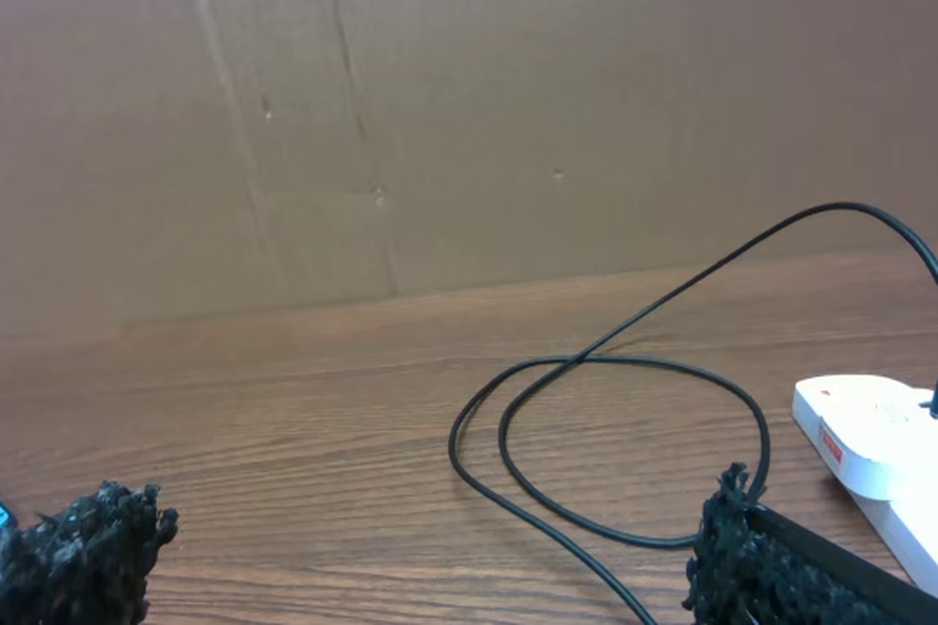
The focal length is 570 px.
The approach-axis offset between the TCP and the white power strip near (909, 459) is 5.1 in.
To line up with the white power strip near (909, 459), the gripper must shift right.
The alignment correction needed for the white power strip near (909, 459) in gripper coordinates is 8.4 in right and 3.7 in down.
